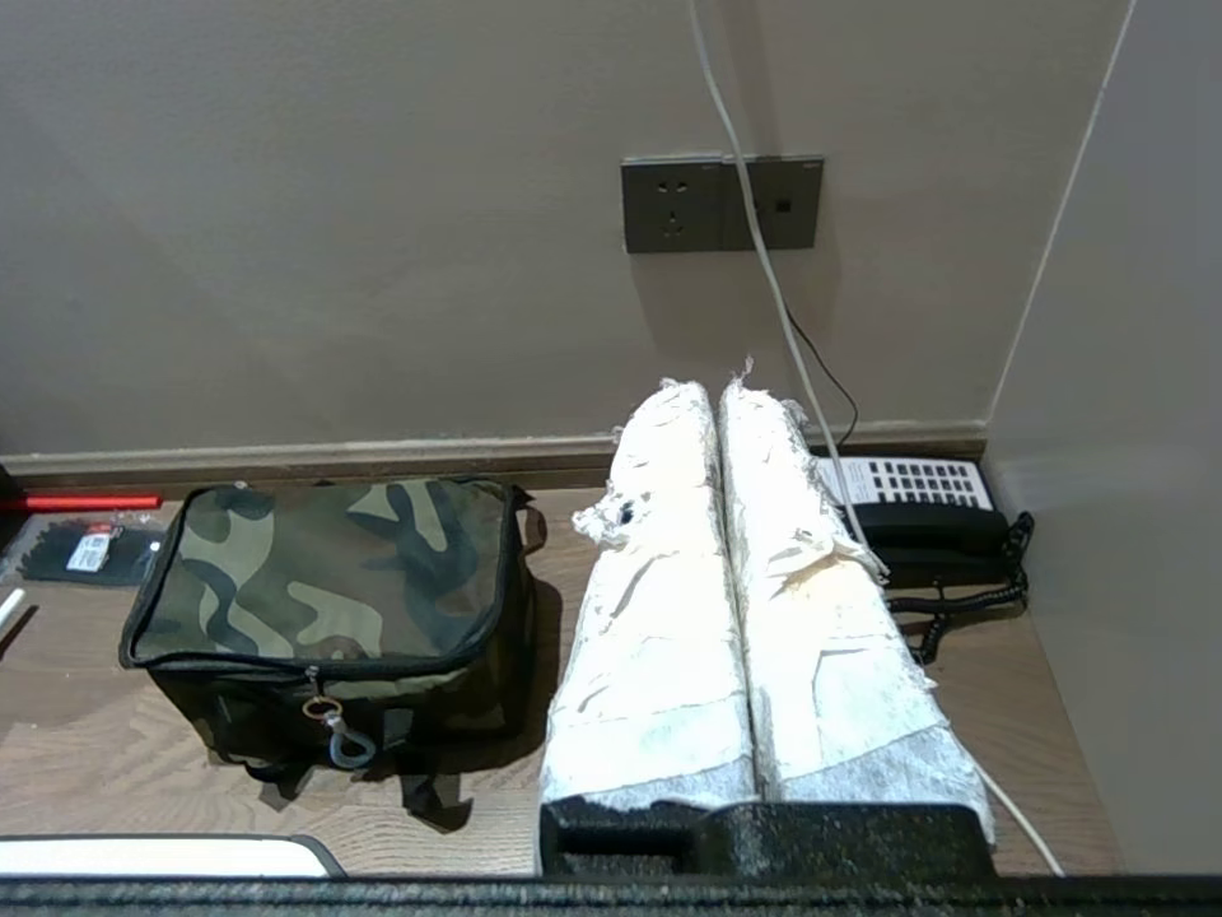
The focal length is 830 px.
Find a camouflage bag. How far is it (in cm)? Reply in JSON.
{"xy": [332, 575], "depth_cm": 71.5}
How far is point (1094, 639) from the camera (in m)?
0.726
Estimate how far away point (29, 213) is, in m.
0.742
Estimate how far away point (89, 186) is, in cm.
72.4
